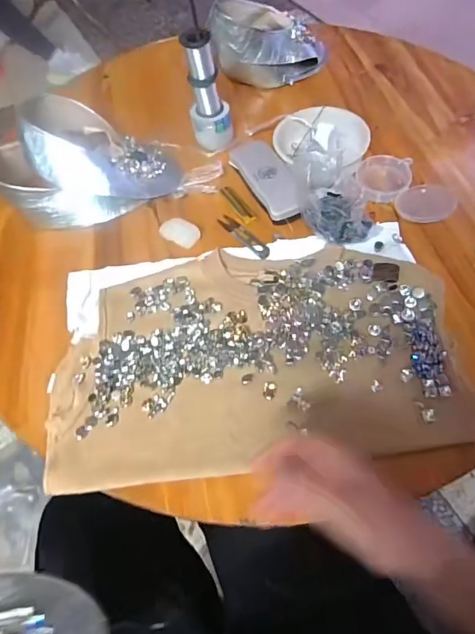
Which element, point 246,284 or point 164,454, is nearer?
point 164,454

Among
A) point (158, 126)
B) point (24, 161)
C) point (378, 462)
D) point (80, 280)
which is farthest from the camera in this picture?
point (158, 126)

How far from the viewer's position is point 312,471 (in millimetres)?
352

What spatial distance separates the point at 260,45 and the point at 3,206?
1.604 feet

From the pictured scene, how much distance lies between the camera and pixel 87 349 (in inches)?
21.02

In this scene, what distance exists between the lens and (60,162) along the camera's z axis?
0.614 m

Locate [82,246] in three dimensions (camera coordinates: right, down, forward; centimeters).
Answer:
(-21.5, -10.3, 63.3)

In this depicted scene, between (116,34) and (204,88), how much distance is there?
6.662 feet

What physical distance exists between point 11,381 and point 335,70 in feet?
2.401

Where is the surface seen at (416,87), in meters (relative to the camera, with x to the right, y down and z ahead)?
(0.323, -0.416, 0.710)

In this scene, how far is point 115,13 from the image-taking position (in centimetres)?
216.5

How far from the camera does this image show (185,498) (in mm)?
457

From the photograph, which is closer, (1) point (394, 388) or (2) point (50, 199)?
(1) point (394, 388)

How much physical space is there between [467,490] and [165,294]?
96.2 centimetres

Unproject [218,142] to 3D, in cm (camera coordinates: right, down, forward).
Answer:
(-2.9, -28.3, 67.6)

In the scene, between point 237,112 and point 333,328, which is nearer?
point 333,328

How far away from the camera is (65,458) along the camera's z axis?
19.33 inches

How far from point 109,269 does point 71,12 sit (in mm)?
2316

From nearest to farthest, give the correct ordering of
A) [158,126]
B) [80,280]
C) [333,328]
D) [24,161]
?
[333,328] < [80,280] < [24,161] < [158,126]

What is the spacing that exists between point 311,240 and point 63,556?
0.478 meters

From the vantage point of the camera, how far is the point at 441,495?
3.542ft

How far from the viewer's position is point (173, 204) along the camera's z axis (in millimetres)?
650

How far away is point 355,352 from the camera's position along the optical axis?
0.492m
